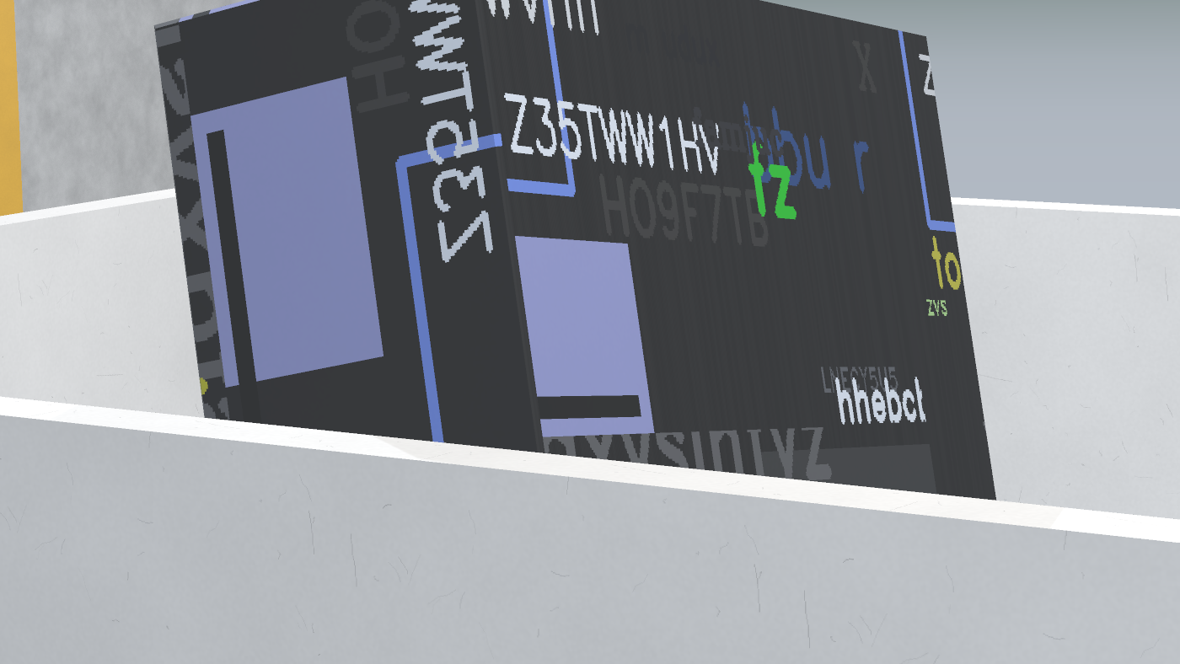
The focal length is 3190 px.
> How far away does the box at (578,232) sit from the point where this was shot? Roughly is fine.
approximately 0.50 m
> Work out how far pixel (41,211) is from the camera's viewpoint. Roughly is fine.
approximately 0.70 m
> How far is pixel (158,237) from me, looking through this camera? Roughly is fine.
approximately 0.72 m
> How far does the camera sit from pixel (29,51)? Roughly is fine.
approximately 4.65 m
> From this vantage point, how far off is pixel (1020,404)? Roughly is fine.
approximately 0.68 m
